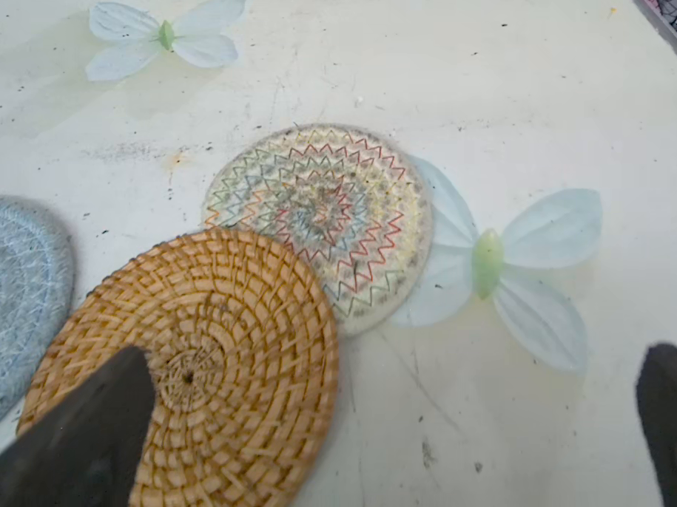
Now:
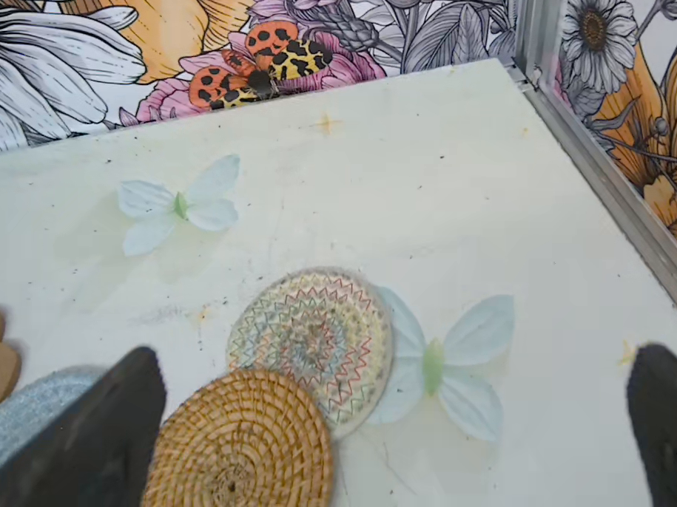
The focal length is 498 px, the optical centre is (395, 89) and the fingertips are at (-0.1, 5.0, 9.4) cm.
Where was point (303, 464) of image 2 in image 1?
[296, 361]
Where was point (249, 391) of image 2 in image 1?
[228, 255]
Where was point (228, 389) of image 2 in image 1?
[200, 249]
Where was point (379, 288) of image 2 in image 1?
[416, 159]
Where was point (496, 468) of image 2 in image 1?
[577, 409]
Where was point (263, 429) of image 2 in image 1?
[242, 306]
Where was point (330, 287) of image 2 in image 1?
[351, 147]
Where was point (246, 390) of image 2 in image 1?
[223, 253]
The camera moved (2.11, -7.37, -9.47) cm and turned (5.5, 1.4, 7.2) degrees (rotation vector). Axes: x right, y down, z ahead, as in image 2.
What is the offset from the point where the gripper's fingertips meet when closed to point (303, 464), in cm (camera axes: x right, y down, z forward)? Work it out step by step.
In image 1: (296, 361)
Lens distortion: small, but non-square pixels can throw off triangulation
Depth ≈ 26.5 cm
Right of the camera ≈ -4.9 cm
Down from the camera ≈ 18.7 cm
Offset = (right, down, depth) - fingertips = (-4.9, 18.7, 26.5) - (-0.1, 5.0, 9.4) = (-4.8, 13.7, 17.1) cm
If I closed now, would that point be between the fingertips? no
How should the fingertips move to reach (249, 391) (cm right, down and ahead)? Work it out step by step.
In image 1: (228, 255)
Lens distortion: small, but non-square pixels can throw off triangulation
Depth ≈ 29.3 cm
Right of the camera ≈ -8.6 cm
Down from the camera ≈ 16.6 cm
Offset = (right, down, depth) - fingertips = (-8.6, 16.6, 29.3) - (-0.1, 5.0, 9.4) = (-8.5, 11.6, 19.9) cm
If I closed now, would that point be between the fingertips? no
